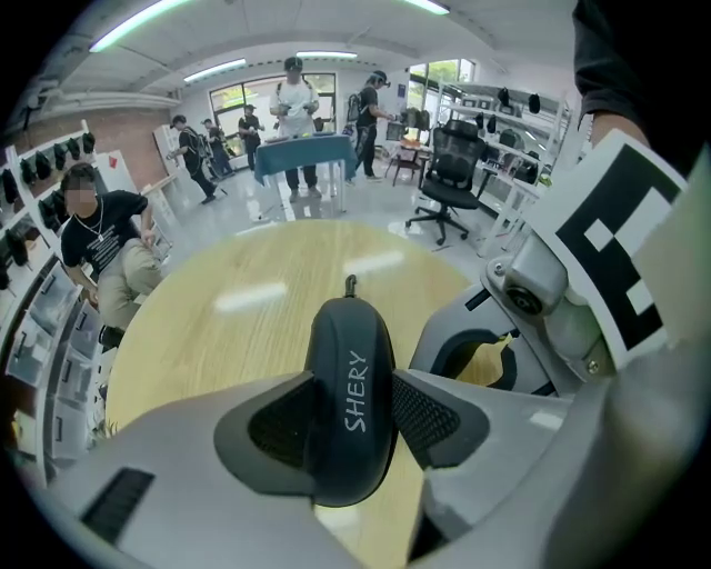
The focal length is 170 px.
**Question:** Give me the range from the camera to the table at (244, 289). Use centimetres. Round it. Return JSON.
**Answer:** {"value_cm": 21}

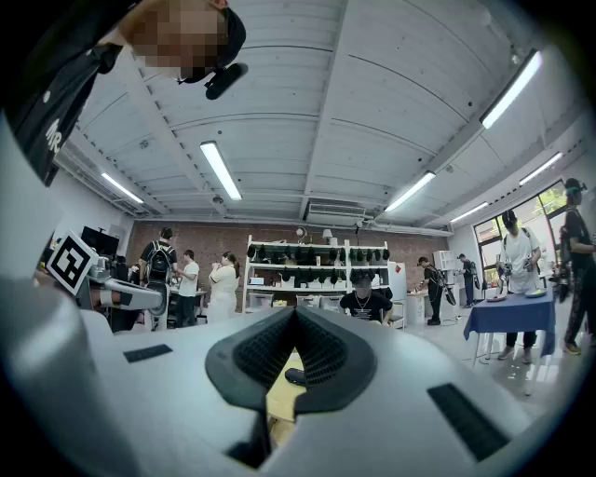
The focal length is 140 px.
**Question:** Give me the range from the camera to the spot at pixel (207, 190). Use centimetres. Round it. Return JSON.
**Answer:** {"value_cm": 269}

